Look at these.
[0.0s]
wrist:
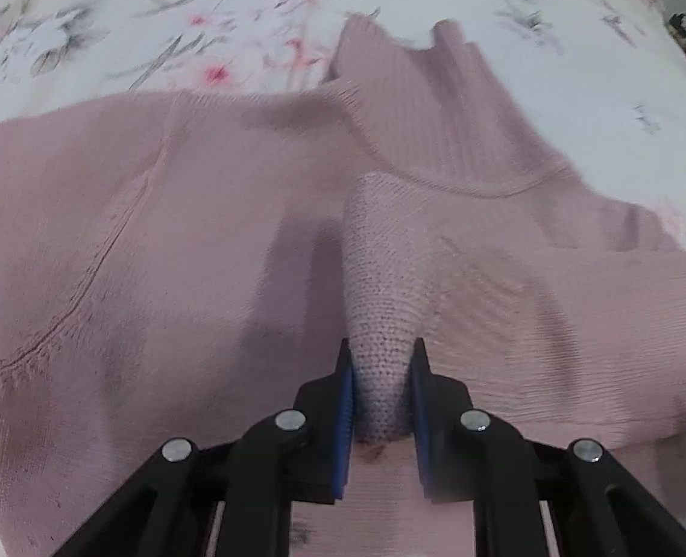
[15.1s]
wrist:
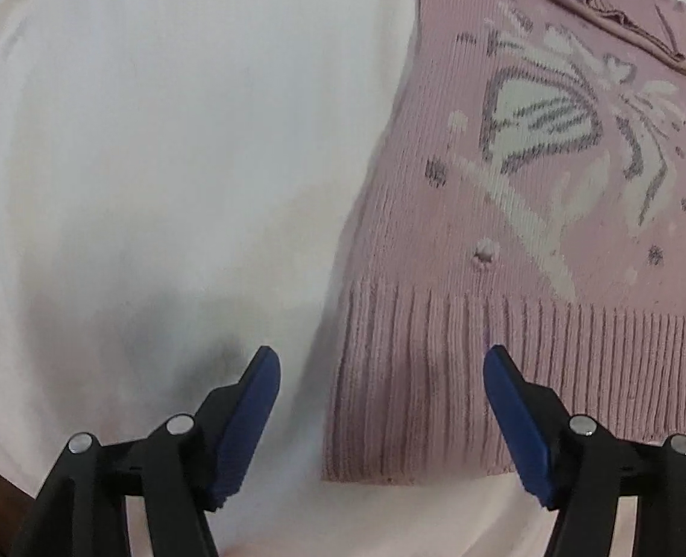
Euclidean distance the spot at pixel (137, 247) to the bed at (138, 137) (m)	0.06
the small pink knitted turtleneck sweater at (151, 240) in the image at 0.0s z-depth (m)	0.16
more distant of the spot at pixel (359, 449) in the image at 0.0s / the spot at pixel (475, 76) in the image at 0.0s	spot at pixel (475, 76) in the image at 0.0s
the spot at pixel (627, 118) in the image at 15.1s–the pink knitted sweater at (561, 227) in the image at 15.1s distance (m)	0.12
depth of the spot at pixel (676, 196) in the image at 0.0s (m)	0.24
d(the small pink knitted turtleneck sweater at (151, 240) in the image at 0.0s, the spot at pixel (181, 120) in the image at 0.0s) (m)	0.07
